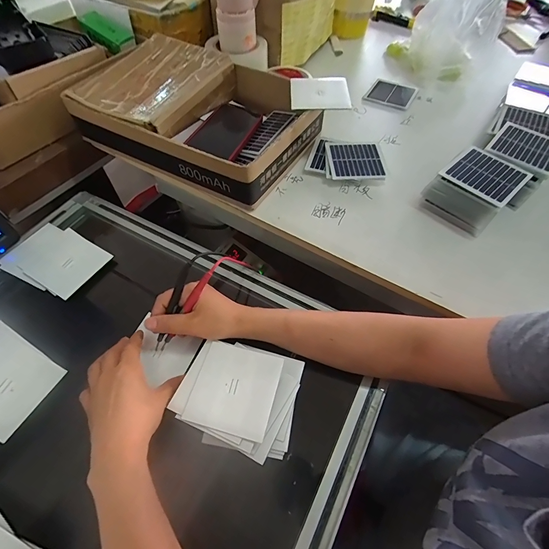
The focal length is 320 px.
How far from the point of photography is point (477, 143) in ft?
1.73

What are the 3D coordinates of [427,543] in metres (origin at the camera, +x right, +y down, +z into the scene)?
(0.123, 0.217, 0.260)

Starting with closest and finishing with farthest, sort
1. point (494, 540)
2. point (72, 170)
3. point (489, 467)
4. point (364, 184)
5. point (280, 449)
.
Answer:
point (494, 540) < point (489, 467) < point (280, 449) < point (364, 184) < point (72, 170)

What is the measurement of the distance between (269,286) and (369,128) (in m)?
0.39

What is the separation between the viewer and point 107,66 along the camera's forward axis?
556mm

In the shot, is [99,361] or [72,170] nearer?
[99,361]

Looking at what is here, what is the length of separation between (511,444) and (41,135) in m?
0.72

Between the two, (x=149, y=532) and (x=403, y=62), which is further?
(x=403, y=62)

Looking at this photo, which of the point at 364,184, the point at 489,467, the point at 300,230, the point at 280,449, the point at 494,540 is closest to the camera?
the point at 494,540

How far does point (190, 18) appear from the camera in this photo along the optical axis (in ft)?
2.08

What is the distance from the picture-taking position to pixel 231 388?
0.35 m

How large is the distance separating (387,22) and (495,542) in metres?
1.05

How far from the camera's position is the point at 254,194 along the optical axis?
44.9cm

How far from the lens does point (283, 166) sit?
0.48 metres

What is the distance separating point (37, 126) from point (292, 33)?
485 millimetres

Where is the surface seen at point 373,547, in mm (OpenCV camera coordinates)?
(132, 363, 428)

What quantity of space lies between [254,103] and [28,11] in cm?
50.0

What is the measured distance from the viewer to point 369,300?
1.798 ft

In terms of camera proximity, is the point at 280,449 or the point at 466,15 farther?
the point at 466,15

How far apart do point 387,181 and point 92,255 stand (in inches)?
18.13

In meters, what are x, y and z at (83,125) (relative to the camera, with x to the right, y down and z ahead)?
(-0.314, -0.246, 0.529)

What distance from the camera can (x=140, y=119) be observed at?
468 mm

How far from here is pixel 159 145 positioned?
45.6 cm
